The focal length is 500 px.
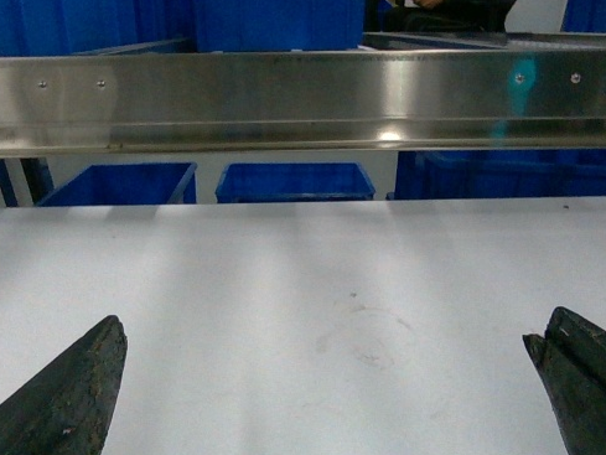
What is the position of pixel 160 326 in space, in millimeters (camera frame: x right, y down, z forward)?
(-118, 82, 414)

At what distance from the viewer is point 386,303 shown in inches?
17.37

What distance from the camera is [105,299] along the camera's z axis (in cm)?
44.4

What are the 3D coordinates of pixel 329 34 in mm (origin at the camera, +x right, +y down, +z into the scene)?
(49, -363, 941)

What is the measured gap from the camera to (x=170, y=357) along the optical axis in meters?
0.382

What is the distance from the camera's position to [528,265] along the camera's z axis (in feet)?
1.614

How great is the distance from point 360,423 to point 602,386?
26.7 cm

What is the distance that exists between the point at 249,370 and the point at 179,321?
83mm

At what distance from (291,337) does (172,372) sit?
0.095m

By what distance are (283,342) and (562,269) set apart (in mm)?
283

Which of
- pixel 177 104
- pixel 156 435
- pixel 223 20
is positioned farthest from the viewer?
pixel 223 20

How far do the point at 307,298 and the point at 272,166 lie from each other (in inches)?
42.35

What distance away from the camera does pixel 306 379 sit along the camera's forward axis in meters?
0.365

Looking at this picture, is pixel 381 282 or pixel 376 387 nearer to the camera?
pixel 376 387

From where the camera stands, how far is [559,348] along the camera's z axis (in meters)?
0.108

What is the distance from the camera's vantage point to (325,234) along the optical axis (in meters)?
0.537

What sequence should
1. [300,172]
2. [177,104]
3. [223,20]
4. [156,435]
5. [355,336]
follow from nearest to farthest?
[156,435] < [355,336] < [177,104] < [223,20] < [300,172]

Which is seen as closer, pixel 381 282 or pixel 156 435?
pixel 156 435

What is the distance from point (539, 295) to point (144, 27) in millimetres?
773

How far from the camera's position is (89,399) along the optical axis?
0.084 metres

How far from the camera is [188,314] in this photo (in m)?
0.427

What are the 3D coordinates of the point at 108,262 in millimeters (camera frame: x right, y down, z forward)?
(-192, 35, 494)

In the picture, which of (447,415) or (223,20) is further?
(223,20)
